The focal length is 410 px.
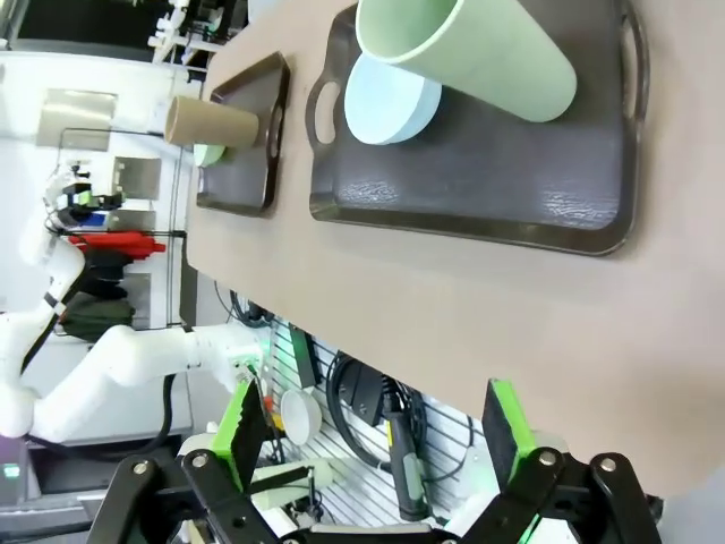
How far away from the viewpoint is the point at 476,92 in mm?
240

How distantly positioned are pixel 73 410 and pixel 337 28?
894 mm

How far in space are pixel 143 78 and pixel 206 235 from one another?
3566 mm

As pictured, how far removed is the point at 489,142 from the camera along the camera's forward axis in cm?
33.3

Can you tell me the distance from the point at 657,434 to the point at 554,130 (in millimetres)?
242

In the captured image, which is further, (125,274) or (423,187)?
(125,274)

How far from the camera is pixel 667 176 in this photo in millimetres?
220

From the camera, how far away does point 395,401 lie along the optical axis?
0.609 m

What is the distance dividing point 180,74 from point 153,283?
2.181 m

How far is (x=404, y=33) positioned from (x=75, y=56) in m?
4.349

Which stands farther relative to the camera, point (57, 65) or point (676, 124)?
point (57, 65)

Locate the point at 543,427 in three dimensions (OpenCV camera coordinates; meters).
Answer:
(0.143, 0.120, 0.299)

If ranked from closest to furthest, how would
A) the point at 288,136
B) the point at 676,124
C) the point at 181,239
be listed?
the point at 676,124
the point at 288,136
the point at 181,239

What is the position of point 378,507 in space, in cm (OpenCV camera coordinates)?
(2.1, 41.6, 67.8)

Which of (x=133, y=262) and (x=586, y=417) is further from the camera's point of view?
(x=133, y=262)

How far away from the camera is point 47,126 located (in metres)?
2.838

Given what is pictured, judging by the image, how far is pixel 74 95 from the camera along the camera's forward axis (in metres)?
2.931

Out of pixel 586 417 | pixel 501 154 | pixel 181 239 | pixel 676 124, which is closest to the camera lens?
pixel 676 124

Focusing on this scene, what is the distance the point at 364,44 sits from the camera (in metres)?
0.210

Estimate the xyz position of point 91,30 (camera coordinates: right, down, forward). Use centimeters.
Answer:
(-272.7, -247.7, 284.1)

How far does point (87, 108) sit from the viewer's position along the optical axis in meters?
3.046

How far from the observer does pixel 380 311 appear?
0.451m

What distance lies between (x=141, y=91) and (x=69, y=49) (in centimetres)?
94.7
